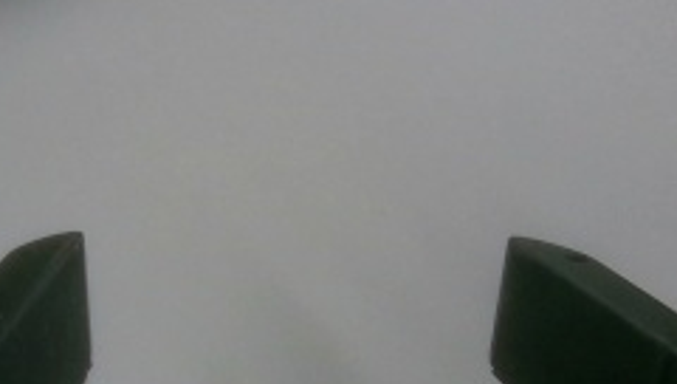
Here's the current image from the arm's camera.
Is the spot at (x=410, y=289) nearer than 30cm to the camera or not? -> Yes
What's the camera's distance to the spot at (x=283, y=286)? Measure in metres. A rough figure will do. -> 0.21m
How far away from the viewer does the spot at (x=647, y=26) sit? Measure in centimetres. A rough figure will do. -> 31cm
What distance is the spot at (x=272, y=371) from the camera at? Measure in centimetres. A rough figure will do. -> 19cm
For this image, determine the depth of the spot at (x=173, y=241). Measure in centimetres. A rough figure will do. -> 22cm
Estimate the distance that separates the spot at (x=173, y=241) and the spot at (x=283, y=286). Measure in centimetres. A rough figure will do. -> 4cm
